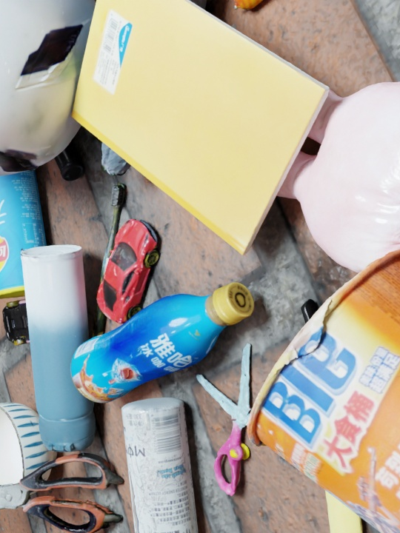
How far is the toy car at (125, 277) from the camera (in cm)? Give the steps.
Opposite edges: (145, 221), (110, 319)
Physical span across the line of sight ≈ 10.2 cm
Apparent span = sqrt((145 - 110)^2 + (319 - 221)^2) = 104 px
Focal length ≈ 680 px
Distance = focal length * physical span / apparent span = 680 * 10.2 / 104 = 66.7 cm
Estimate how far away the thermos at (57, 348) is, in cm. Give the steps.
Opposite edges: (51, 245), (68, 452)
Physical span across the line of sight ≈ 21.9 cm
Apparent span = sqrt((68 - 51)^2 + (452 - 245)^2) = 208 px
Distance = focal length * physical span / apparent span = 680 * 21.9 / 208 = 71.6 cm
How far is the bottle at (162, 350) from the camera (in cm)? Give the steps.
Opposite edges: (72, 377), (253, 298)
Physical span across the line of sight ≈ 17.7 cm
Apparent span = sqrt((253 - 72)^2 + (377 - 298)^2) = 197 px
Distance = focal length * physical span / apparent span = 680 * 17.7 / 197 = 61.1 cm
